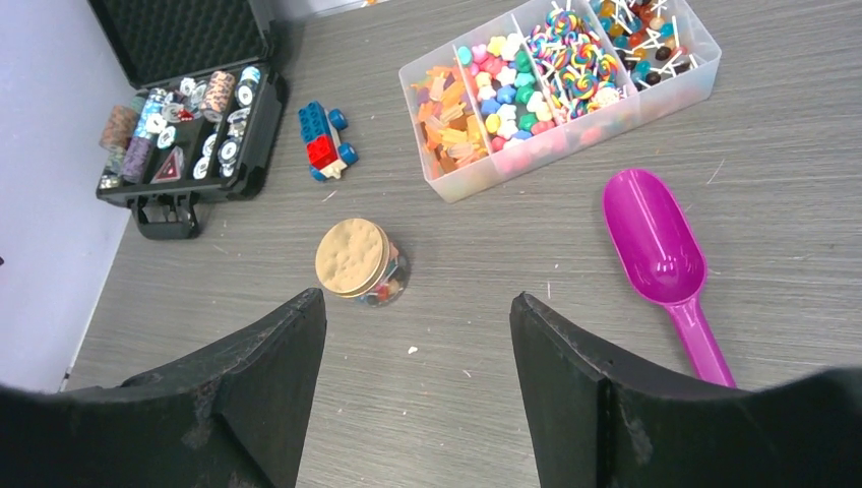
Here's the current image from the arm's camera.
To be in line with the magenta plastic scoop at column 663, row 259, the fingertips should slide 195 mm right.
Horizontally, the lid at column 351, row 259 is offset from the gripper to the left.
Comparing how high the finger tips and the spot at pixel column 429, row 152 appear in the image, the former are lower.
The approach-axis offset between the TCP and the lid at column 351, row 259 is 200 mm.
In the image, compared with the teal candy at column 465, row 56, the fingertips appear lower.
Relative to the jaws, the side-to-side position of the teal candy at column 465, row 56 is 50 mm right.
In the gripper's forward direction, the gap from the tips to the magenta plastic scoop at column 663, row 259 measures 138 mm.
